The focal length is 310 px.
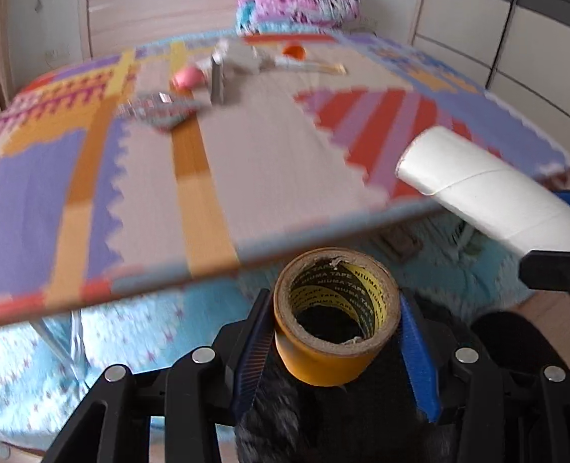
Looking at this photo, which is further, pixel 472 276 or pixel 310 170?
pixel 472 276

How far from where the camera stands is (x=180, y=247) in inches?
6.36

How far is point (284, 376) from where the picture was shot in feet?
0.682

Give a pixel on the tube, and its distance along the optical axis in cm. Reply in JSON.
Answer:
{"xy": [492, 188], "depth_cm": 11.3}

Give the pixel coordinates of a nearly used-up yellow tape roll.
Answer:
[336,318]

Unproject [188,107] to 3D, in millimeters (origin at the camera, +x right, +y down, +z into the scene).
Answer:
(-92, -112, 259)

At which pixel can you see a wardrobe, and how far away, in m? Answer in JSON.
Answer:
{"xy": [527, 1], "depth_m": 0.972}

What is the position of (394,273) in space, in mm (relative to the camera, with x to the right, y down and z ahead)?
(174, 68, 469)

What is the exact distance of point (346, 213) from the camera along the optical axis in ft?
0.599

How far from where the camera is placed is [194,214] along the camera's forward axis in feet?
0.589

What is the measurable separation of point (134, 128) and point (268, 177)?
147mm

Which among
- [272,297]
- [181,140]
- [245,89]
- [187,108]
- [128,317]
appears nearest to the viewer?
[272,297]

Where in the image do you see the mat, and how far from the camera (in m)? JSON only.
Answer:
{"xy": [250, 157], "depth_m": 0.220}

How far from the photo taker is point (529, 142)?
0.288 m

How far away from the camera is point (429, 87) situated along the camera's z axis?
36.5 cm

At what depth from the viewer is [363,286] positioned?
12.0 cm

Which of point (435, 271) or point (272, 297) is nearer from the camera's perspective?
point (272, 297)

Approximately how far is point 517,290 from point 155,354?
629mm

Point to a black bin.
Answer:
(326, 454)

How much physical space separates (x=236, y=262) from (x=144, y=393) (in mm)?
92

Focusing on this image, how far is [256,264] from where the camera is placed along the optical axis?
0.527 feet

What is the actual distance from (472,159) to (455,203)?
0.023 metres
